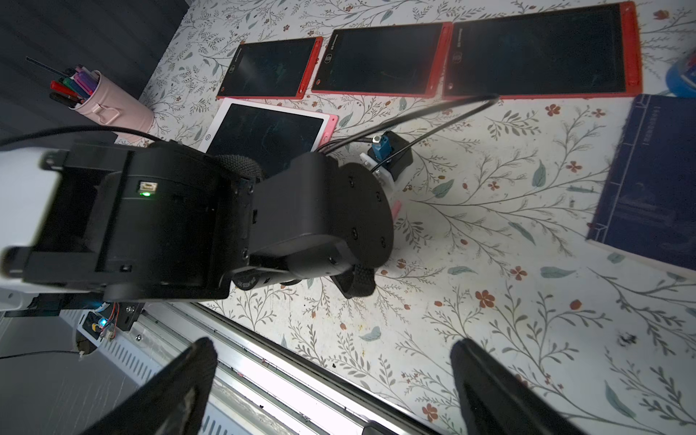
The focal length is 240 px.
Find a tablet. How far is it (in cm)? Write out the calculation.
Pixel: (375, 61)
Edge pixels: (323, 55), (443, 59)
Size in pixels = √((443 - 323)² + (59 - 55)²) = 120 px
Physical size ≈ 21.8 cm
Depth = focal length · physical size / size in pixels = 240 · 21.8 / 120 = 43.6 cm
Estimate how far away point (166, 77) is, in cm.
63.2
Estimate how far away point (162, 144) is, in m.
0.139
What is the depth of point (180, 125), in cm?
55.3
